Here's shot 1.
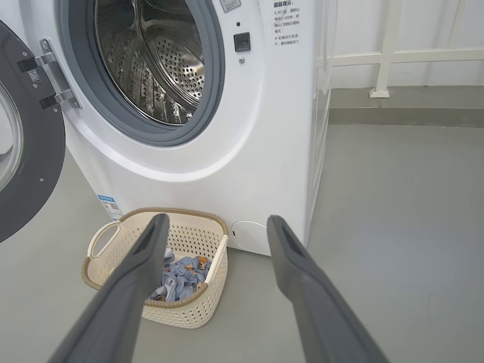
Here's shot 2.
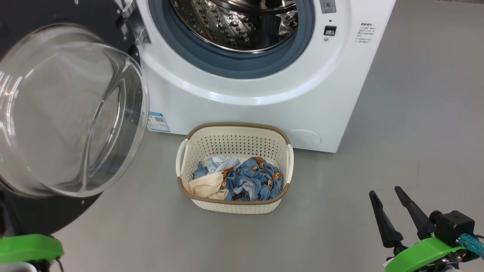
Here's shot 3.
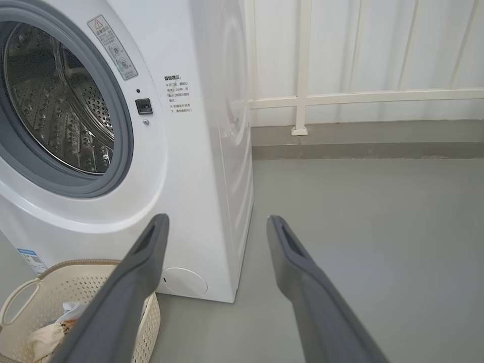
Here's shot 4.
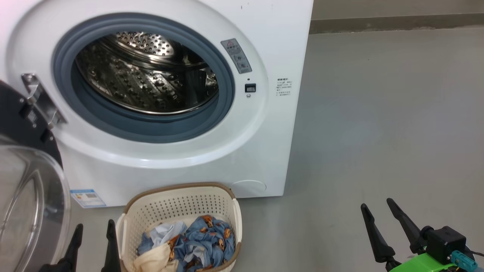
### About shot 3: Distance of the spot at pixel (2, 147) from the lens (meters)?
0.399

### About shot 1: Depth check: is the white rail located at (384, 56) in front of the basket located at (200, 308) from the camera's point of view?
No.

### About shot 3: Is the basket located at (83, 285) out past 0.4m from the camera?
Yes.

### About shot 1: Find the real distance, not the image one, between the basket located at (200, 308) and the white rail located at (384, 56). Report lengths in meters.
1.028

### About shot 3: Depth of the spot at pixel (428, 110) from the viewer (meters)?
1.135

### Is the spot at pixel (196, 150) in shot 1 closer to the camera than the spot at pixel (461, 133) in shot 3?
Yes.

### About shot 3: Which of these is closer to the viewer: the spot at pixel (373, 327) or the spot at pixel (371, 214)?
spot at pixel (373, 327)

